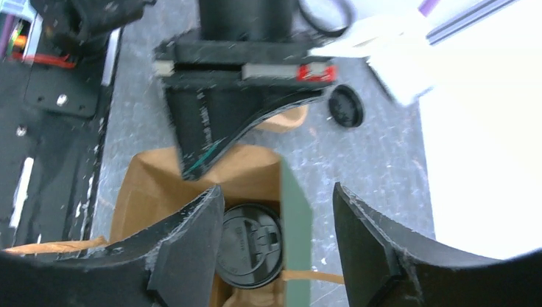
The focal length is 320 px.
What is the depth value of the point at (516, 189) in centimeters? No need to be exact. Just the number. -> 64
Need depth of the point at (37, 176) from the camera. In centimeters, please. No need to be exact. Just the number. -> 35
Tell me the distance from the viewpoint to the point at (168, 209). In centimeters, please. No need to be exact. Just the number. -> 26
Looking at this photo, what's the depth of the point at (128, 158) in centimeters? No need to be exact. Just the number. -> 41
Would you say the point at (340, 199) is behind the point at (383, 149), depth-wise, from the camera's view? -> No.
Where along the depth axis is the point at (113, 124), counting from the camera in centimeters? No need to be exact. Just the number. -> 41
